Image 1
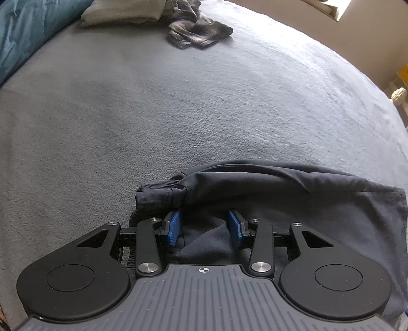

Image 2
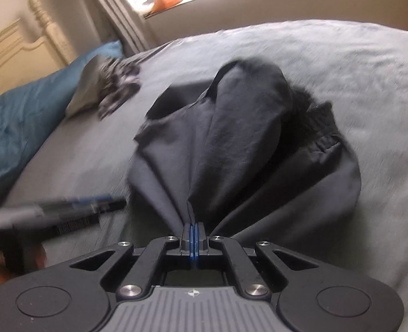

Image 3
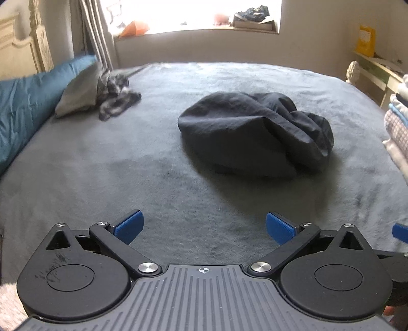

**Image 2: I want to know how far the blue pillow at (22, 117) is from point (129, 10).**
The actual distance between the blue pillow at (22, 117) and point (129, 10) is close to 1.135 metres.

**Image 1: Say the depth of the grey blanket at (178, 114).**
Looking through the camera, the grey blanket at (178, 114) is about 0.196 metres away.

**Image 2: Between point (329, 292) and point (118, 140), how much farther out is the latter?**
The depth gap between point (329, 292) and the farther point (118, 140) is 0.327 metres.

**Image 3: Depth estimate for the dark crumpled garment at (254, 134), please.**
Looking through the camera, the dark crumpled garment at (254, 134) is about 0.261 metres away.

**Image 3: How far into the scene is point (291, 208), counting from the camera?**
Relative to the camera, point (291, 208) sits at a depth of 0.255 metres.

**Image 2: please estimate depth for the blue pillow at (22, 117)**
The blue pillow at (22, 117) is at a depth of 0.559 metres.

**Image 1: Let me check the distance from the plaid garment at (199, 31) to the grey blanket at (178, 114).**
The plaid garment at (199, 31) and the grey blanket at (178, 114) are 0.218 metres apart.

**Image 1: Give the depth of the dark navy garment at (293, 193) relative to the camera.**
The range from the camera to the dark navy garment at (293, 193) is 0.169 metres.

